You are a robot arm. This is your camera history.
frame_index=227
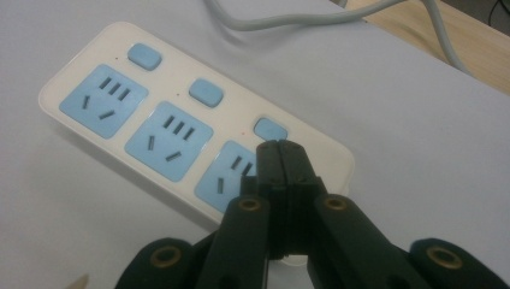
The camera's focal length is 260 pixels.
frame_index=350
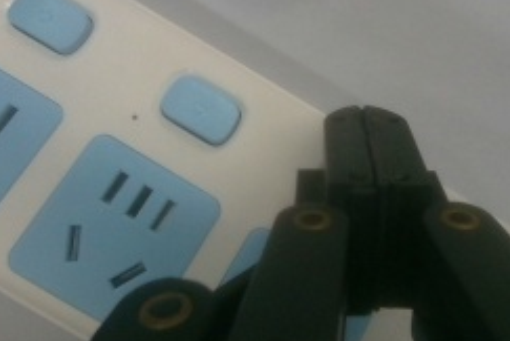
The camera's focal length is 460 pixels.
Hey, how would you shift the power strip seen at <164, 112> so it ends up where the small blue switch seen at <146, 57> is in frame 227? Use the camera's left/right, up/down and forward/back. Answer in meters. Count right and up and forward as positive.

-0.013, 0.032, 0.008

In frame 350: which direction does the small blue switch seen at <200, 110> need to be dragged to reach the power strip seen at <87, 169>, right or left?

left

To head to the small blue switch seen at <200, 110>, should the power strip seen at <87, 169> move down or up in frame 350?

up

